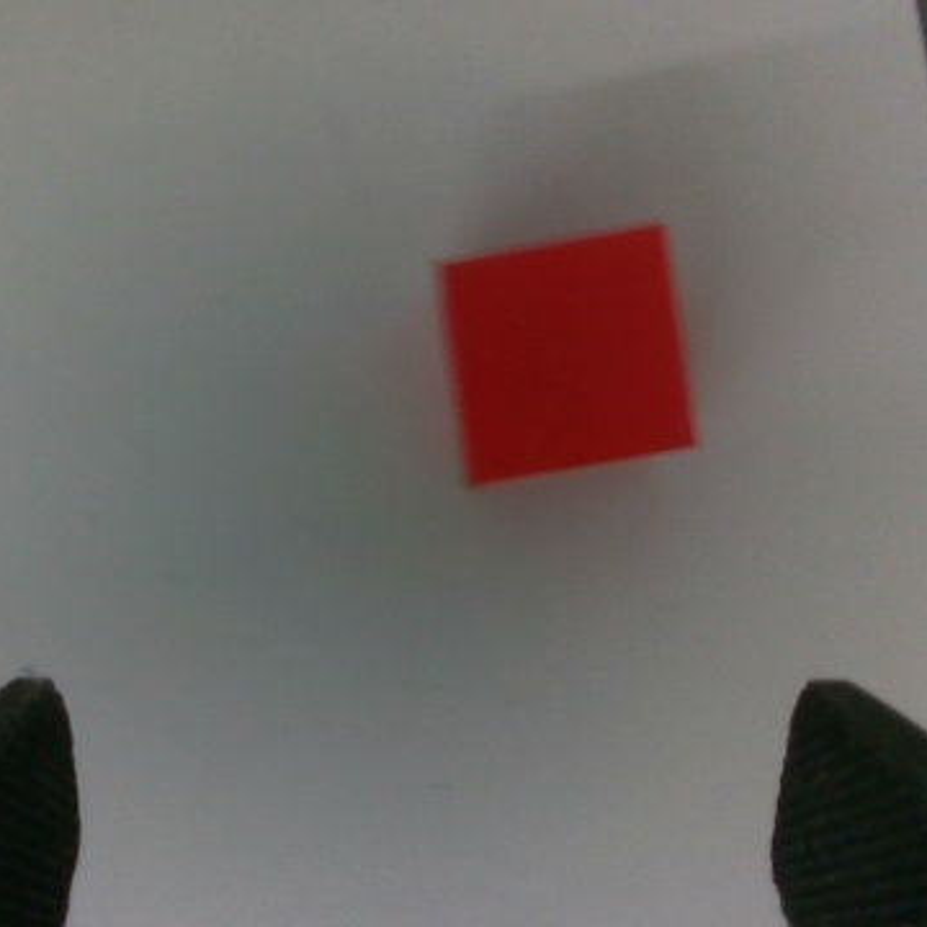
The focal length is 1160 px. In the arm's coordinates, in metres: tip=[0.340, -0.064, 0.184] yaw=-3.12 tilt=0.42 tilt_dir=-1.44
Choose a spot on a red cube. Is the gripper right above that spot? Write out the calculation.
Red cube: at (567, 354)
Where the gripper would land: (419, 644)
Gap right in the picture ~ 0.031 m
Gap up in the picture ~ 0.064 m
Picture right, in the arm's axes = (cos(yaw), sin(yaw)) = (cos(-3.12), sin(-3.12)) = (-1.000, -0.022)
Picture up, in the arm's axes = (-sin(yaw), cos(yaw)) = (0.022, -1.000)
Move = gap right * picture right + gap up * picture up = 0.031 * (-1.000, -0.022) + 0.064 * (0.022, -1.000) = (-0.030, -0.065) m
Goal = tip + move = (0.340, -0.064) + (-0.030, -0.065) = (0.310, -0.129) m
Distance to move = sqrt((-0.030)**2 + (-0.065)**2) = 0.072 m
Lined up (within 0.02 m)? 0.072 >= 0.02, so no
